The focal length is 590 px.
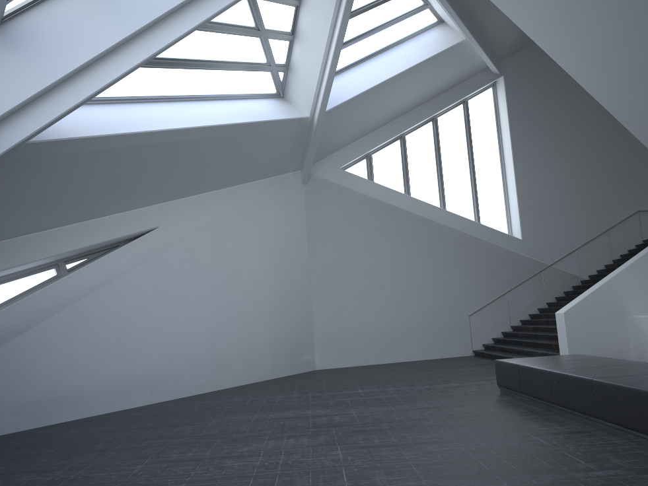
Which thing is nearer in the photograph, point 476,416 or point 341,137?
point 476,416

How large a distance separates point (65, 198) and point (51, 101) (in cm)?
228

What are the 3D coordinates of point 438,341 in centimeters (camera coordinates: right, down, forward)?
(362, 309, 1847)

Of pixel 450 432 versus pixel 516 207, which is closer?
pixel 450 432

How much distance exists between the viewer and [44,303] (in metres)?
9.97

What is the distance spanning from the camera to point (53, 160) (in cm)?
957

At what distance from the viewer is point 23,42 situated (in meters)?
8.25

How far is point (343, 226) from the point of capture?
18061mm

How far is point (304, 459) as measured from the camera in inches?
242

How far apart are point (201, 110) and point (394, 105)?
7.56 meters

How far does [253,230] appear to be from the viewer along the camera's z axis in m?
15.4

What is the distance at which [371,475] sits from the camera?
5349mm

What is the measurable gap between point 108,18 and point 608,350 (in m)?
11.5

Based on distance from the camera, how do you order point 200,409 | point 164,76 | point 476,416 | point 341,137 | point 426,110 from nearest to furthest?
point 476,416 → point 200,409 → point 164,76 → point 341,137 → point 426,110

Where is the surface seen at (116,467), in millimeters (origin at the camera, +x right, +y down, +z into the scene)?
(-2246, 2428, 6337)

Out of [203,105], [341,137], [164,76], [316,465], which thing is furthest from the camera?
[341,137]

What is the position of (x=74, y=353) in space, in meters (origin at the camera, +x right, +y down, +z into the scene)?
(-4.39, 1.95, 10.29)

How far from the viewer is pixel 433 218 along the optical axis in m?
19.0

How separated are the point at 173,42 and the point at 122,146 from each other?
227cm

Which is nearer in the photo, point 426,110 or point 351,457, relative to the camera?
point 351,457

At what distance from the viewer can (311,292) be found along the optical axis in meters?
17.5

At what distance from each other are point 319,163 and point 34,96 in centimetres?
1060

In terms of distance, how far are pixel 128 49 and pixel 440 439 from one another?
23.9 feet
